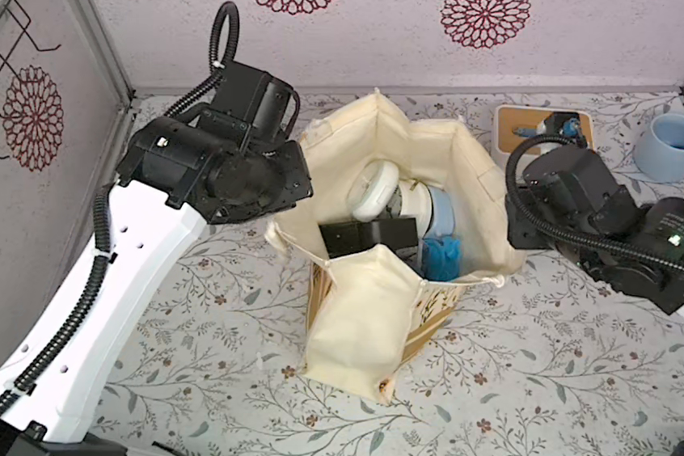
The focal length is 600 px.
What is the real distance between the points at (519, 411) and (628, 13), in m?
0.748
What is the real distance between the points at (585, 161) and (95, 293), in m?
0.392
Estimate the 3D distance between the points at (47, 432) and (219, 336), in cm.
53.0
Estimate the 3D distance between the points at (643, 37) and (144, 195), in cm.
102.9
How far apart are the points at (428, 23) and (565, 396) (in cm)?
68.9
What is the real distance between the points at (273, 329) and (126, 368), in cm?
21.7
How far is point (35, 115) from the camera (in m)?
0.972
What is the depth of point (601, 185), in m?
0.512
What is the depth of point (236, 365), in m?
0.885
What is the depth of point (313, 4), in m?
1.124
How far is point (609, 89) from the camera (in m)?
1.247
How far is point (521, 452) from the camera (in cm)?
80.7
